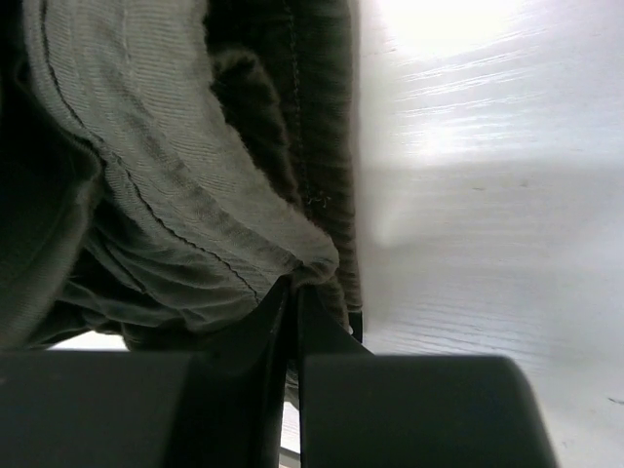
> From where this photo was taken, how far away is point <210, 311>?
17.1 cm
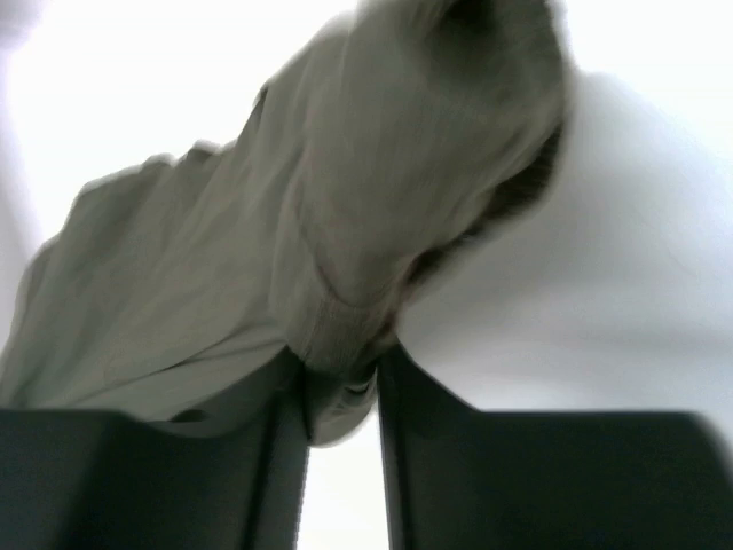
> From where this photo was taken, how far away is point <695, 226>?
22.8 cm
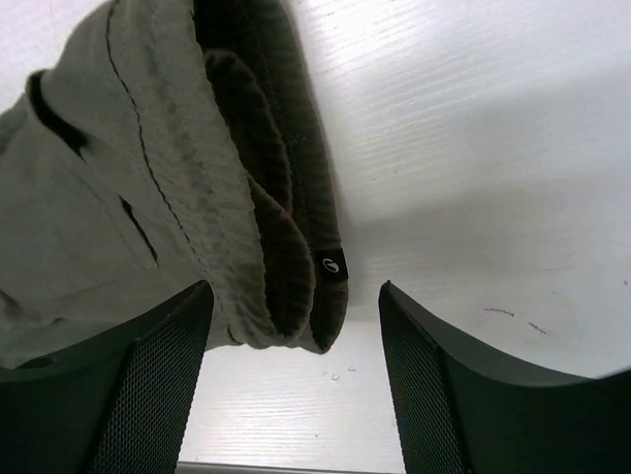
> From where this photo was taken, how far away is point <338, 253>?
20.6 cm
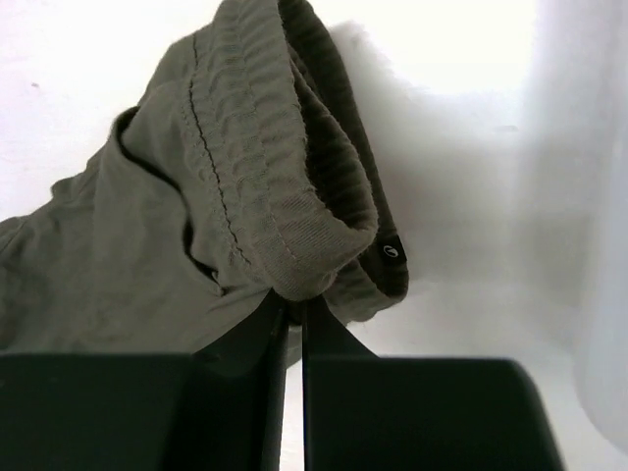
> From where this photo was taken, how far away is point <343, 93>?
19.5 cm
